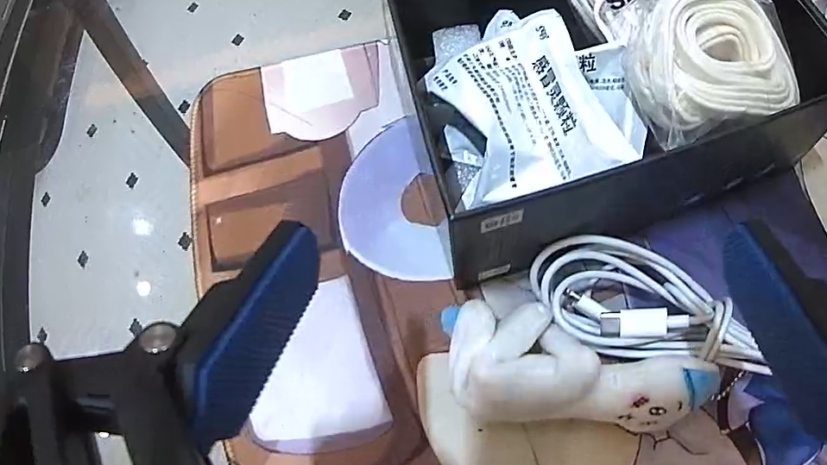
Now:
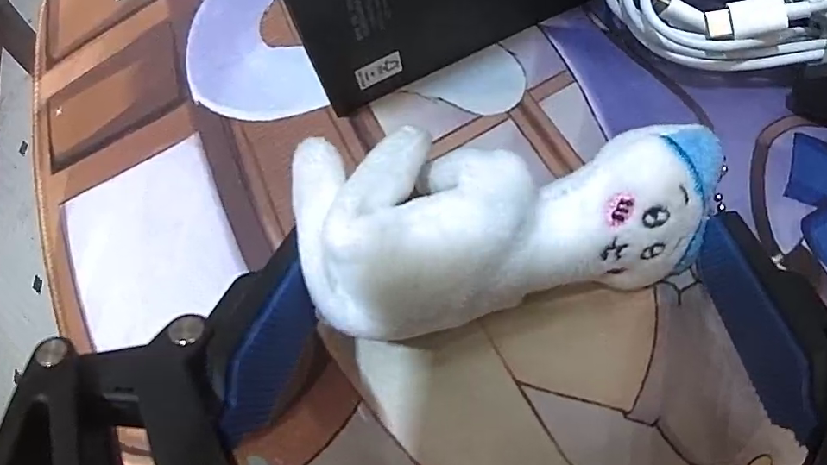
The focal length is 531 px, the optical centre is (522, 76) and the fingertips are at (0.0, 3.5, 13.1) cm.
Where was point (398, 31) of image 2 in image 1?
[515, 256]
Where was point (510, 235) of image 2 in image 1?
[581, 390]
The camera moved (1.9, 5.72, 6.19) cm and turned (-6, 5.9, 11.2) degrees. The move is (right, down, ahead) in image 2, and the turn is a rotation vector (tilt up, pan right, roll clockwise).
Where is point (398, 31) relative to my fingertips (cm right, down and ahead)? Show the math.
Same point in image 1: (515, 256)
Lens distortion: small
Corrected for the turn = (515, 256) rotated by (6, -5.9, -11.2) degrees = (490, 200)
Disparity in y = 200 − 31 = 169 px
Pixels from centre = 200 − 76 = 124 px
Depth = (focal length × move down − pixels from centre × move ahead) ÷ disparity = (531 × 5.72 − 124 × 6.19) ÷ 169 = (3037.32 − 767.56) ÷ 169 = 2269.76 ÷ 169 = 13.4 cm
Right of the camera = (x − centre x) × depth ÷ focal length = (398 − 522) × 13.4 ÷ 531 = -3.1 cm
Down from the camera = (y − centre y) × depth ÷ focal length = (31 − 76) × 13.4 ÷ 531 = -1.1 cm
From the fingertips = (right, down, depth) − fingertips = (-3.1, -1.1, 13.4) − (0.0, 3.5, 13.1) = (-3.1, -4.6, 0.3) cm
Is that point where the fingertips would close? no
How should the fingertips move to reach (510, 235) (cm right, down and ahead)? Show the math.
Same point in image 1: (581, 390)
Lens distortion: too large to triangulate
Depth by eye ≈ 9.4 cm
Right of the camera = (x − centre x) × depth ÷ focal length = (510 − 522) × 9.4 ÷ 531 = -0.2 cm
Down from the camera = (y − centre y) × depth ÷ focal length = (235 − 76) × 9.4 ÷ 531 = 2.8 cm
From the fingertips = (right, down, depth) − fingertips = (-0.2, 2.8, 9.4) − (0.0, 3.5, 13.1) = (-0.2, -0.7, -3.7) cm
Is that point where the fingertips would close? maybe
